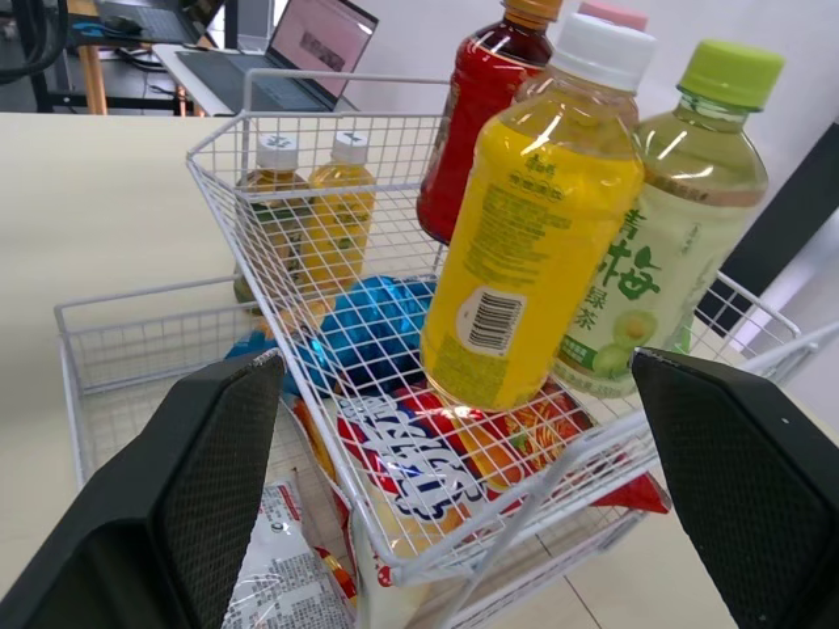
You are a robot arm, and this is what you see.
how long the yellow bottle seen at x=557, y=173 in real life
Give it in centimetres. No need to be exact. Return JSON.
Answer: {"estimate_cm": 15}
11 centimeters: is the yellow bottle seen at x=557, y=173 wider than that? Return JSON.
Answer: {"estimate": false}
Which of the green-tea bottle seen at x=705, y=180 and the ribbed white cap seen at x=350, y=143 is the camera farther from? Return JSON.
Answer: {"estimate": "ribbed white cap"}
